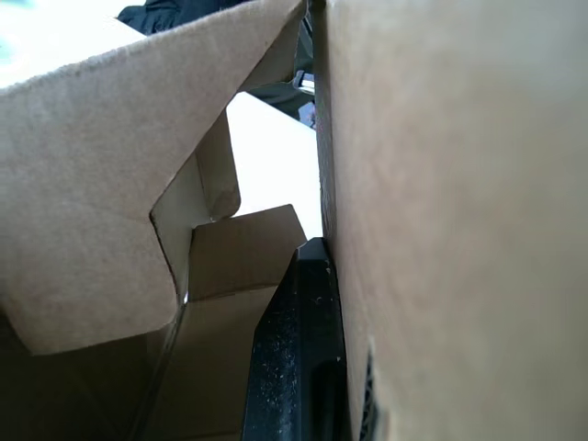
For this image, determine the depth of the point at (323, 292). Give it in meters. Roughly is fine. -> Somewhere near 0.07 m.
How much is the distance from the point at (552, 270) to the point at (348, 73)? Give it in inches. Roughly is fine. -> roughly 2 in
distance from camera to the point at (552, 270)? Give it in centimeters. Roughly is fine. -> 4 cm.
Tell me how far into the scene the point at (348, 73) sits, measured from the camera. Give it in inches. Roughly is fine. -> It's about 3 in away.
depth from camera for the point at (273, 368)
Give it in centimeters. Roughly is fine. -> Its depth is about 6 cm.
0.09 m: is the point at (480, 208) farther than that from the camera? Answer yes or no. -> no
